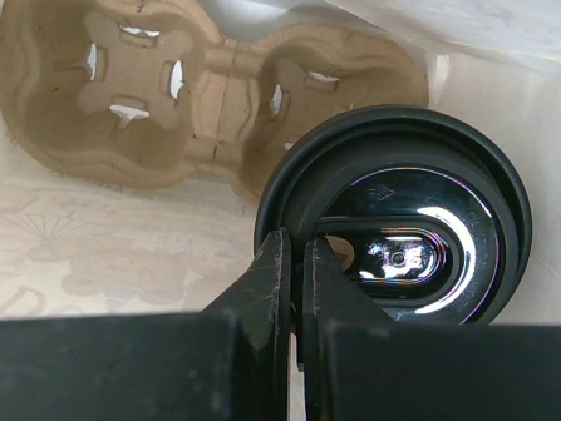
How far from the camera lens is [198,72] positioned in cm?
28.6

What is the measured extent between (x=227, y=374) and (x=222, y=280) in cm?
18.6

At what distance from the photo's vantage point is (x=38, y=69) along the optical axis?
280 millimetres

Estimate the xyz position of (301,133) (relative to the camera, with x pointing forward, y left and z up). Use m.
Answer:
(0.305, -0.014, 0.048)

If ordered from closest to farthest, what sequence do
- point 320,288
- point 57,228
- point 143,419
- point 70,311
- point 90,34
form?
1. point 143,419
2. point 320,288
3. point 70,311
4. point 57,228
5. point 90,34

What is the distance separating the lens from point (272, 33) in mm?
278

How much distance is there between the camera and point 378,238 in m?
0.145

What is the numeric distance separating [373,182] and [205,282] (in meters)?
0.102

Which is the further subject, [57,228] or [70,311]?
[57,228]

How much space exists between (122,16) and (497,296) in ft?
0.778

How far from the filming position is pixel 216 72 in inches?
11.27

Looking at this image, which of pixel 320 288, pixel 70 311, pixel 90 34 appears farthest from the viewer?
pixel 90 34

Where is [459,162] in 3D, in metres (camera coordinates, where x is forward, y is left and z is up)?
(0.137, -0.051, 0.014)

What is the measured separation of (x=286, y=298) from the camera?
0.310 feet

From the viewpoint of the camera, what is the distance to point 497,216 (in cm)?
13.9

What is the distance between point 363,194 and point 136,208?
0.574ft

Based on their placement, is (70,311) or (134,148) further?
(134,148)

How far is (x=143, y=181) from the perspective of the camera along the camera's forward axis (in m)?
0.308

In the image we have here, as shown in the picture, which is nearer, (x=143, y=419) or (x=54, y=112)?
(x=143, y=419)

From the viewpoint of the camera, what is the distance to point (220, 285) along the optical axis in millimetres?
217

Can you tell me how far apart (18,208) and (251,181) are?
0.128 meters

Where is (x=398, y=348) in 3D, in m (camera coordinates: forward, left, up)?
(0.033, -0.008, -0.009)

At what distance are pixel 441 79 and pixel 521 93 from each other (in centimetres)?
10.5
